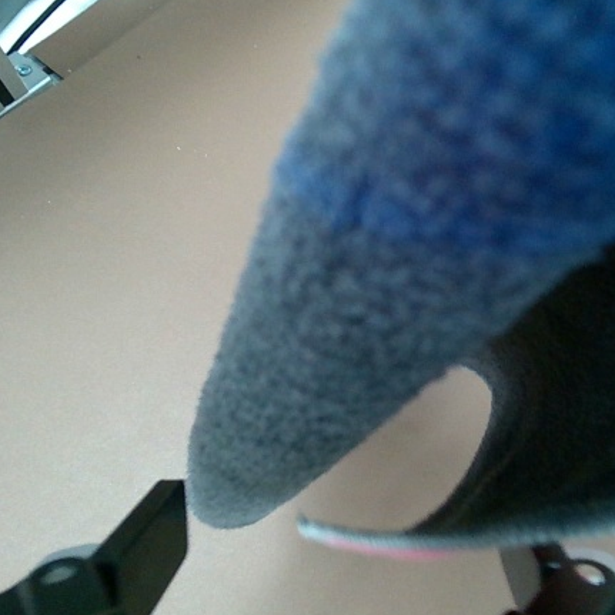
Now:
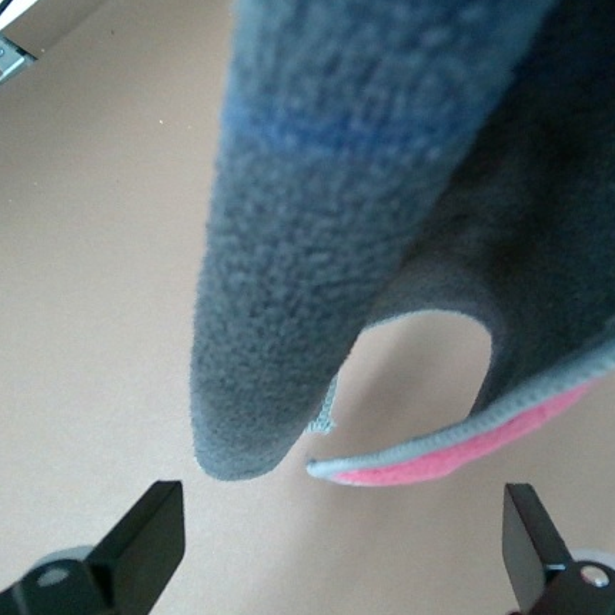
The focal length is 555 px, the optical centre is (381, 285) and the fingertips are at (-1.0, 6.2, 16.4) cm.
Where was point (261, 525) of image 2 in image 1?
[245, 565]
